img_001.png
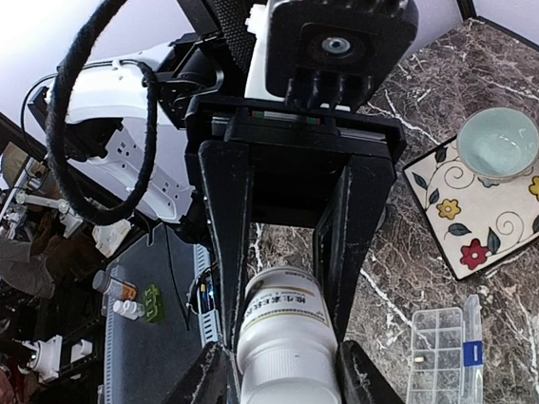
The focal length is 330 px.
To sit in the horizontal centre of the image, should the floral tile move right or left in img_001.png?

Left

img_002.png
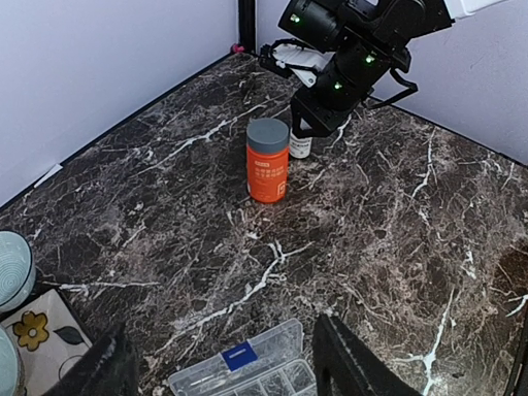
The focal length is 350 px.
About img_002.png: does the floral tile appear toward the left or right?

Left

